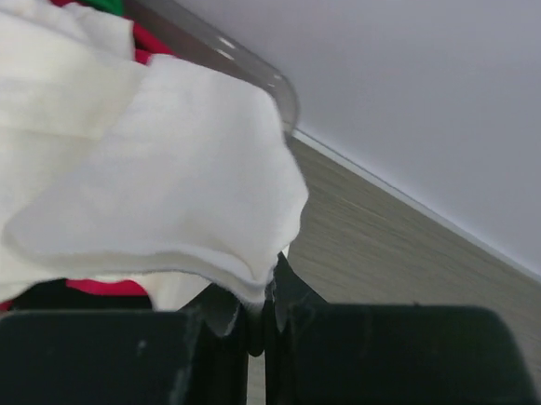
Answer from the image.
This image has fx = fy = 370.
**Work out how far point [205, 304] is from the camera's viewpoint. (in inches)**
3

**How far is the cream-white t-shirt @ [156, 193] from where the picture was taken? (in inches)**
7

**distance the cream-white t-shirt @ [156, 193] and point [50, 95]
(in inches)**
4

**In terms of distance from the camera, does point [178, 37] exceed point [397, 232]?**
no

